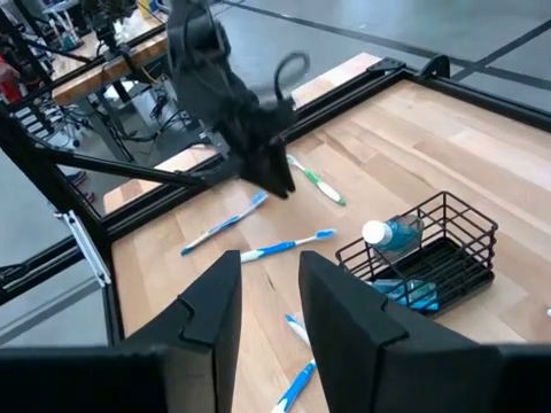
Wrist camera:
- depth order the point at 429,34 vs the point at 118,73 - farther: the point at 429,34
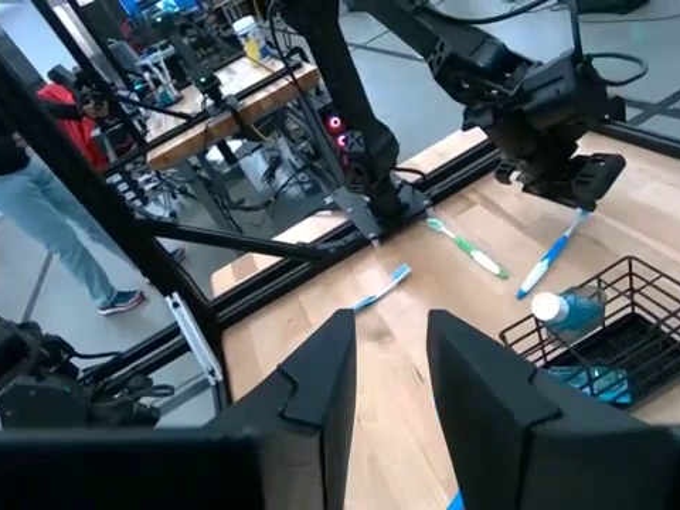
- depth order the point at 597,448 vs the point at 231,238 - farther: the point at 231,238
